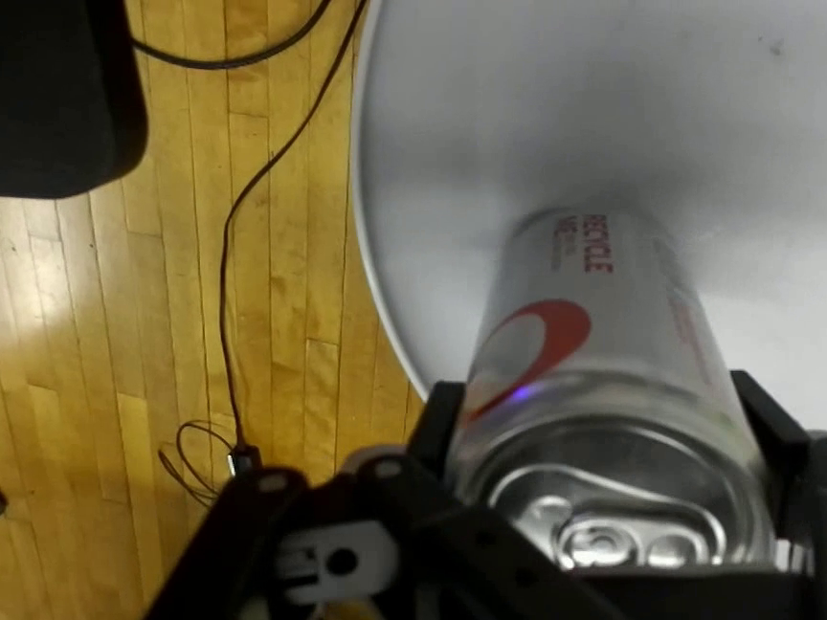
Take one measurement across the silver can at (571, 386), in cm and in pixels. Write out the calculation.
Actual size ≈ 5.3 cm
Opposite edges: (466, 389), (732, 382)
Apparent size = √((732 − 466)² + (389 − 382)²) = 266 px
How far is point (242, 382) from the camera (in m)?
1.289
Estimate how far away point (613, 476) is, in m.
0.121
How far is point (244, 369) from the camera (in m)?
1.274
